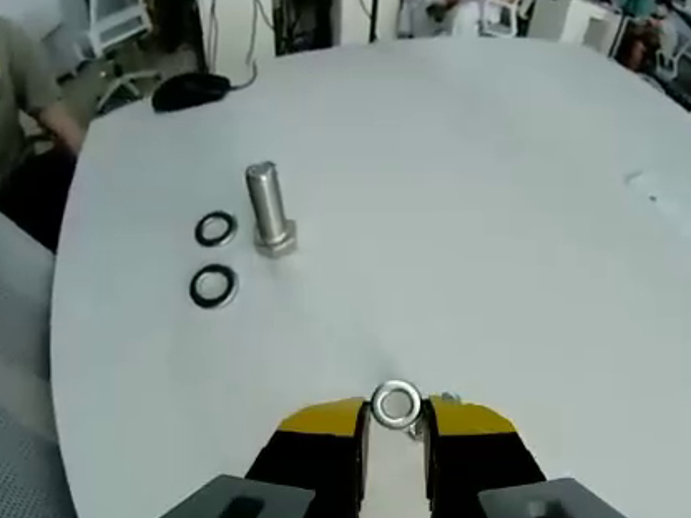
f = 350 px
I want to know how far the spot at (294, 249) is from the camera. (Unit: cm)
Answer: The camera is 24.3 cm from the spot at (294, 249).
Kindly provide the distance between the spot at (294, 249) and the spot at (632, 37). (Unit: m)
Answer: It's about 4.382 m.
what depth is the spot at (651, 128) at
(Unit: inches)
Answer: The depth is 15.4 in.
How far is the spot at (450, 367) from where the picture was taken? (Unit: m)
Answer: About 0.188 m.
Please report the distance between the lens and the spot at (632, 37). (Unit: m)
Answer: Maybe 2.251 m.
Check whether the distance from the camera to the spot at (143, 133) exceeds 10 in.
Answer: yes
